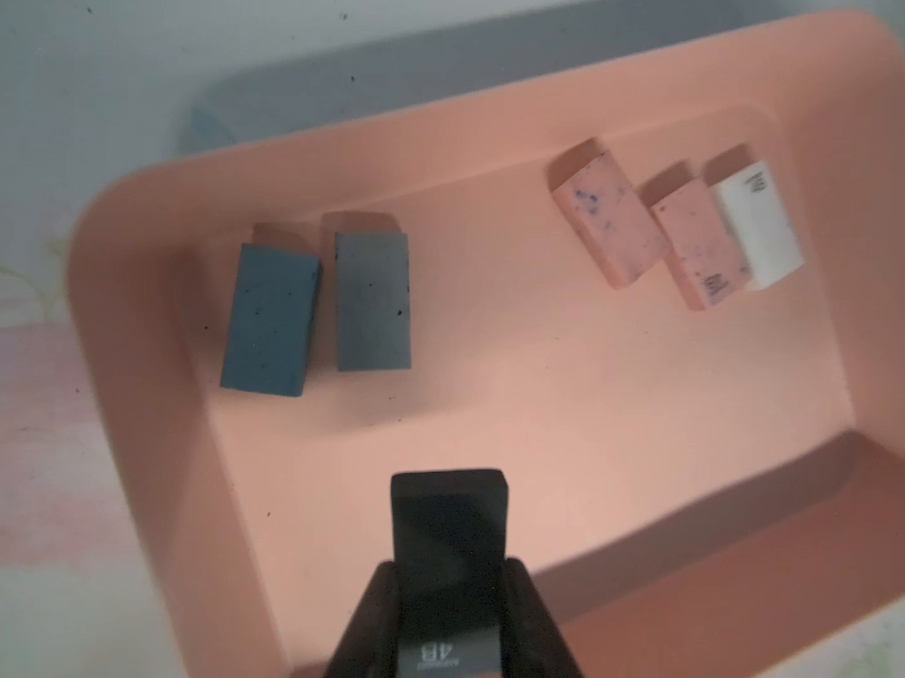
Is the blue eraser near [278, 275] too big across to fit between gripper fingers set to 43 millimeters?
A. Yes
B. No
B.
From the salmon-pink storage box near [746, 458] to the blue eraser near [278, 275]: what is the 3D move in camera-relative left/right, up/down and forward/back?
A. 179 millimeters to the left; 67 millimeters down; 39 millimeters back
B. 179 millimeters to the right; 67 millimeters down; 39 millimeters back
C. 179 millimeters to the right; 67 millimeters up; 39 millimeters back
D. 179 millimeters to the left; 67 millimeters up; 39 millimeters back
D.
